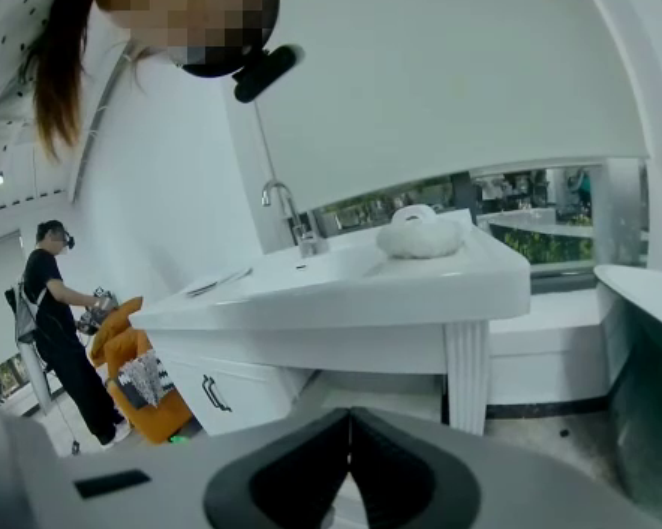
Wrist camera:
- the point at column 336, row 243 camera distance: 75.6cm.
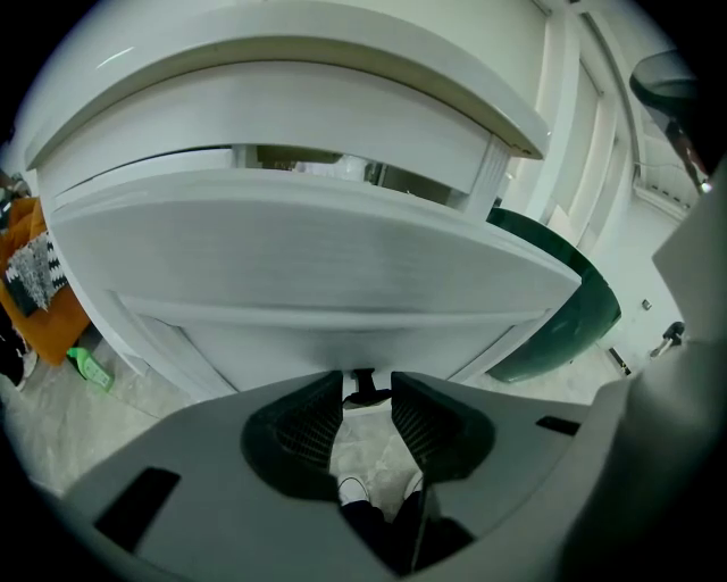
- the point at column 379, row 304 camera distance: 7.6cm.
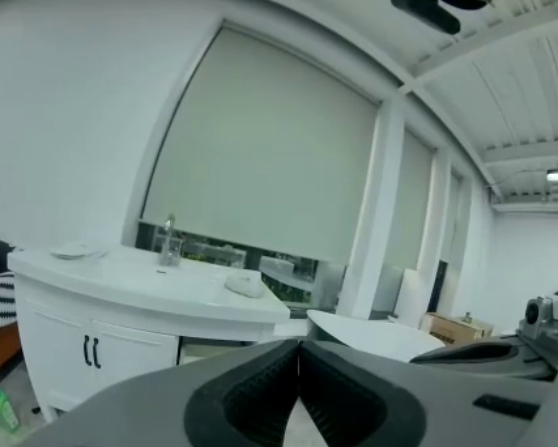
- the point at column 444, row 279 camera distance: 221.6cm.
